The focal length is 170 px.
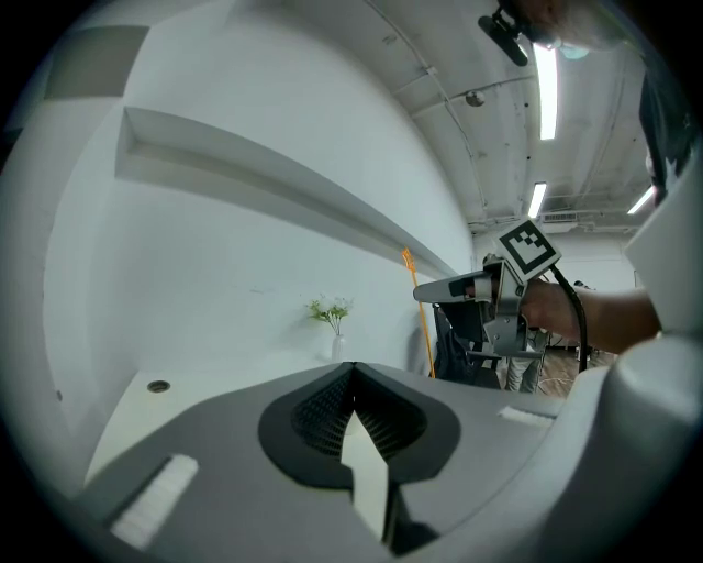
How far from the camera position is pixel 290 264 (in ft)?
2.076

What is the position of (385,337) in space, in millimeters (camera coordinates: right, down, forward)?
(223, 378, 1078)

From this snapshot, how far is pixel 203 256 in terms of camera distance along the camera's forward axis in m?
0.416

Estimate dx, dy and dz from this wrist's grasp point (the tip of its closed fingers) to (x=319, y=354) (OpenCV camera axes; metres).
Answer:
(-0.158, 0.283, 0.604)

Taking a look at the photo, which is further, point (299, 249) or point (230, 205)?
point (299, 249)

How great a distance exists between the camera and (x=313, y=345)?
696 mm

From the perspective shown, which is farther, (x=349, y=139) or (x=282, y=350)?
(x=349, y=139)

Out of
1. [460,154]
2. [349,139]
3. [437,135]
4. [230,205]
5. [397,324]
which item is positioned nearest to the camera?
[230,205]

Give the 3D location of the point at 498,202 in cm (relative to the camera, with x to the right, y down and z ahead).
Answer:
(329.8, -177.1, 281.4)

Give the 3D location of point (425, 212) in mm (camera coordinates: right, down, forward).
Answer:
(627, -584, 1286)

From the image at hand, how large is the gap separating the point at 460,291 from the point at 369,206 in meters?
0.674

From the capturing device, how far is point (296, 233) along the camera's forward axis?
2.130 ft

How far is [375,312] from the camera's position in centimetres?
100.5

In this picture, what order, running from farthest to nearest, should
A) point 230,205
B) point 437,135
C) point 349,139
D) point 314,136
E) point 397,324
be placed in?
point 437,135 > point 397,324 > point 349,139 > point 314,136 > point 230,205

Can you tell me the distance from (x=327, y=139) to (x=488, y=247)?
197.89 inches

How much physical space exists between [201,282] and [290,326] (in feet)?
1.168

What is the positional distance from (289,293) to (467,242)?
3.861 m

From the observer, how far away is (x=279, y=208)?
596mm

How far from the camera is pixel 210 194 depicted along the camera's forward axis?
415 mm

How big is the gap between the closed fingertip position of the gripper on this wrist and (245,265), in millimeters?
561

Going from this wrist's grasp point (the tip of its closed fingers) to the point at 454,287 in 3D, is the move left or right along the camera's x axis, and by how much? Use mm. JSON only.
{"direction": "right", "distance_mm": 123}

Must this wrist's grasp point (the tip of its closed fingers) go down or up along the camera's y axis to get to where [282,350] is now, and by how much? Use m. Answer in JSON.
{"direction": "down", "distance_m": 0.218}

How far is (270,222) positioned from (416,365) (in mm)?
1696

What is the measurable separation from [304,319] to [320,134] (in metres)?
0.771

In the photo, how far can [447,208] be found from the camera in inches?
77.36

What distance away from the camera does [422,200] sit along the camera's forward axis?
1.253 meters

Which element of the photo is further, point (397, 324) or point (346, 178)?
point (397, 324)
